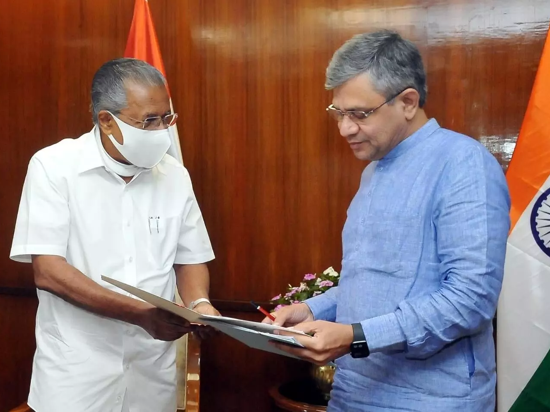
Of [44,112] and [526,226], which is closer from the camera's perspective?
[526,226]

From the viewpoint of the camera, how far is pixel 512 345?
2546 mm

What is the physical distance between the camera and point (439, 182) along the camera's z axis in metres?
1.50

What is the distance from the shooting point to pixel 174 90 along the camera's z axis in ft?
11.2

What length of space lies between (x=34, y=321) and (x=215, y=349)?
107 cm

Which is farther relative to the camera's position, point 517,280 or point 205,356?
point 205,356

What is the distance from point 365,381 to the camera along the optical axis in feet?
5.14

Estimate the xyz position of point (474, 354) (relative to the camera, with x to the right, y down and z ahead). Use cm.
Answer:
(45, 34, 151)

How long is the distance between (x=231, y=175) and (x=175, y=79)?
22.7 inches

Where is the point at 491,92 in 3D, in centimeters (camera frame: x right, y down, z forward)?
(94, -49, 290)

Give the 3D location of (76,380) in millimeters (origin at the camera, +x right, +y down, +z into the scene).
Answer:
(-589, 518, 2004)

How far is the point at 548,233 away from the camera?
2.51 m

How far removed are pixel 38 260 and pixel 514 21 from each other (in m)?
2.15

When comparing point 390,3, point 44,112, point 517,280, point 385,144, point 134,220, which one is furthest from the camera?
point 44,112

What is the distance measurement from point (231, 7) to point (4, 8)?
1354 mm

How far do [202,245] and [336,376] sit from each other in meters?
0.81

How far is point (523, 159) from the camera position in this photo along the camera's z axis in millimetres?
2573

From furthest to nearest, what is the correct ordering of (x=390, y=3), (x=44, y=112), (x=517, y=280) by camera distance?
1. (x=44, y=112)
2. (x=390, y=3)
3. (x=517, y=280)

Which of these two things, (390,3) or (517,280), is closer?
(517,280)

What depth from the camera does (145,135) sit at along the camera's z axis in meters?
2.09

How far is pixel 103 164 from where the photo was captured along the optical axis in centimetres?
211

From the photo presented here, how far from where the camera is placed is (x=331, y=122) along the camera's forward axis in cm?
315

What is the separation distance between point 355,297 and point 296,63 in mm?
1855
